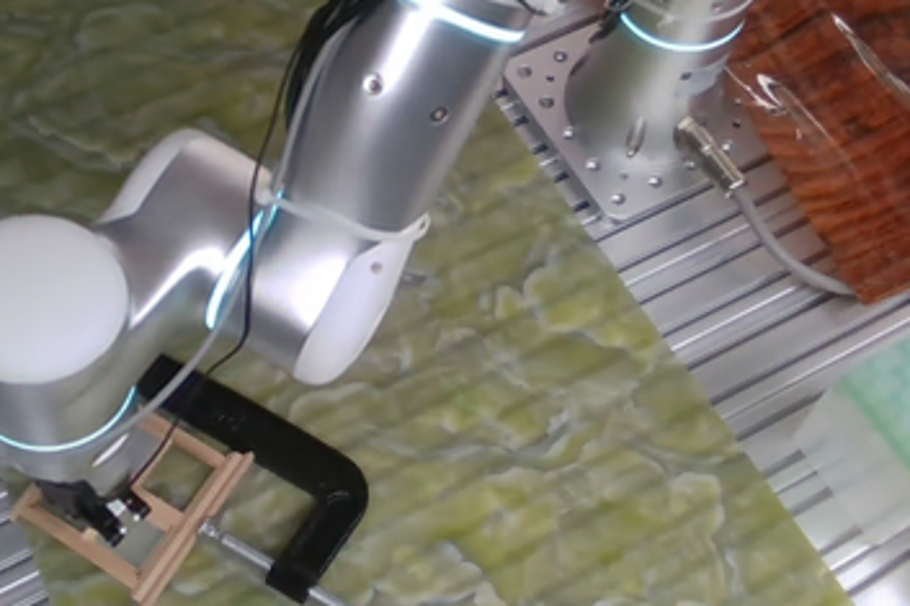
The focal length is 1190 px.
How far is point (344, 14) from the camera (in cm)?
61.1
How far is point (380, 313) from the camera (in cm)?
68.3
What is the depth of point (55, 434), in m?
0.672
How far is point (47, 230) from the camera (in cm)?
59.0
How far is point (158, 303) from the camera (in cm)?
63.8
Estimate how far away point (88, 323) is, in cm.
58.2
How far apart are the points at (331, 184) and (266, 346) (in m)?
0.107
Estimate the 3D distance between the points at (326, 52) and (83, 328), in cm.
19.0
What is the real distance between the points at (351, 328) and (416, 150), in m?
0.109
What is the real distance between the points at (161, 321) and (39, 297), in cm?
8.8
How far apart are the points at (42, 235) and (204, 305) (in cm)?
11.4
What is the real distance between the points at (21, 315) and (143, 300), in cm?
7.3
